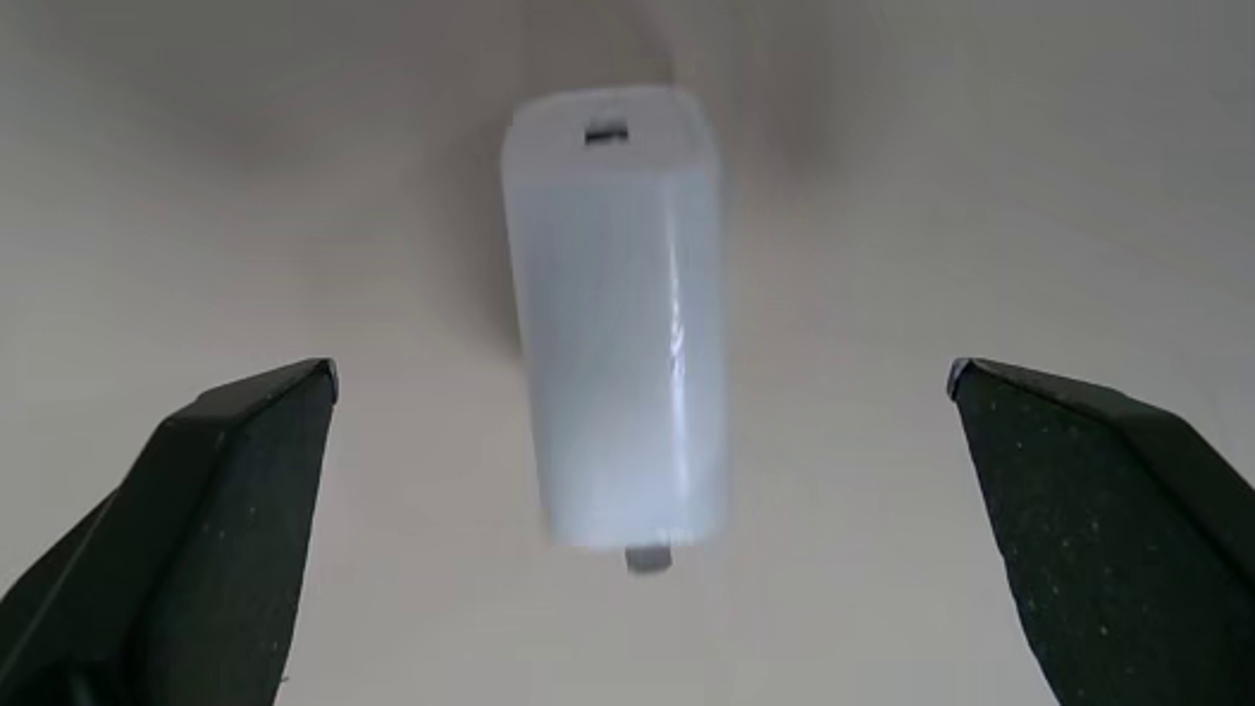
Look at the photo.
Q: How long is the small white boxy charger seen at (614,320) at its longest point? Answer in cm. Reply in plain English.
A: Tip to tip, the small white boxy charger seen at (614,320) measures about 5.5 centimetres.
Q: Please work out how wide the small white boxy charger seen at (614,320) is. Answer in cm. Reply in plain English.
A: For the small white boxy charger seen at (614,320), the width is 2.3 centimetres.
Q: Guess how far the small white boxy charger seen at (614,320) is from the lens. Answer in cm. Reply in plain English.
A: Measured from the camera, the small white boxy charger seen at (614,320) is 10.1 centimetres away.
